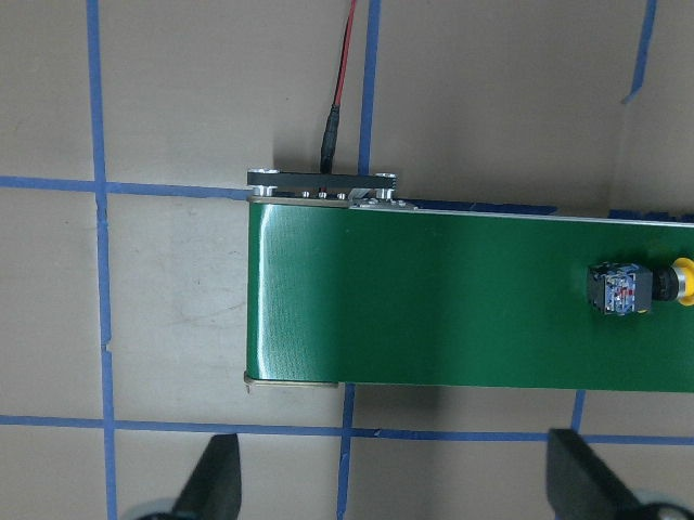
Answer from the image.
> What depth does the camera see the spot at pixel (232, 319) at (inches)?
19.3 in
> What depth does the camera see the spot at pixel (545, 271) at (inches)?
16.5 in
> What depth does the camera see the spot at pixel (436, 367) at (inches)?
17.0 in
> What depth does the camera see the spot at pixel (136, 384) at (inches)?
19.7 in
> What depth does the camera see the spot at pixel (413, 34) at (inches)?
17.4 in
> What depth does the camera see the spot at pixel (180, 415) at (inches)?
20.1 in
